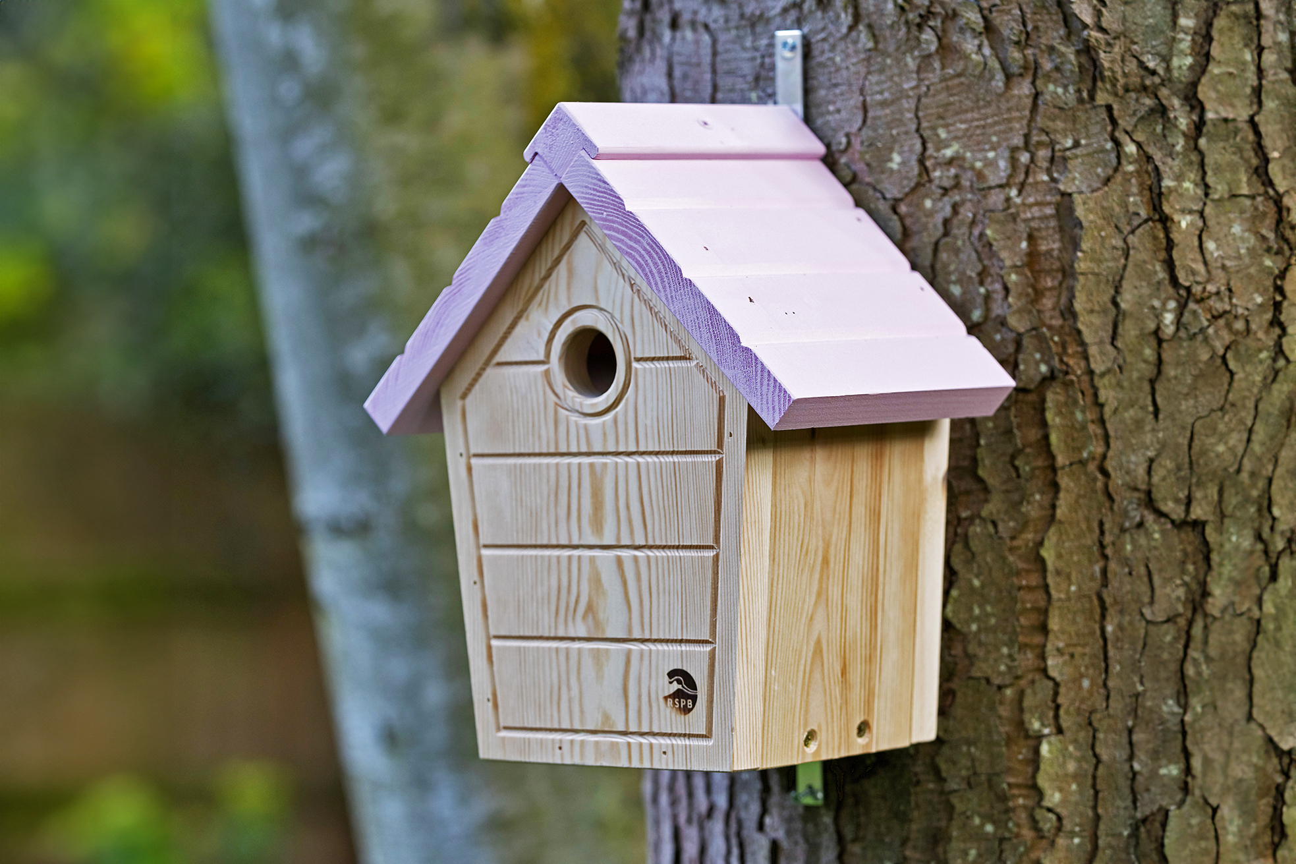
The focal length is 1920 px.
Operator: What's the z-distance of the wooden front panel at <593, 523> from the camera?
Robot: It's roughly 82.9 cm from the lens.
Operator: How far is the wooden nest box at <692, 452> located from the wooden front panel at <593, 523>?
Robot: About 6.1 cm apart.
Operator: What is the depth value of the wooden nest box at <692, 452>?
Robot: I'd say 79.7 cm.
Operator: Estimate how far from the lens the spot at pixel <801, 661> is.
Robot: Looks like 81.5 cm.
Operator: Is the camera more than 40 cm away from the spot at pixel <1212, 640>? Write 1 for yes and 0 for no.
Robot: 1
Operator: Say the depth of the spot at pixel <572, 646>.
Robot: 83.8 cm, roughly.
Operator: what depth is the spot at pixel <841, 88> at
Robot: The camera is 90.2 cm from the spot at pixel <841, 88>.
Operator: how far the spot at pixel <1212, 640> from the spot at pixel <841, 88>
Robot: About 30.7 cm apart.
